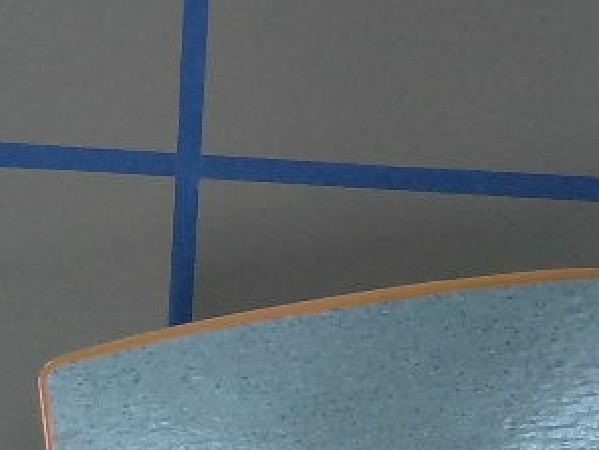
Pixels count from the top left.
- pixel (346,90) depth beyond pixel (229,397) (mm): 68
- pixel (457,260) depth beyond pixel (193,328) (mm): 70
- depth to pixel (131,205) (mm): 380
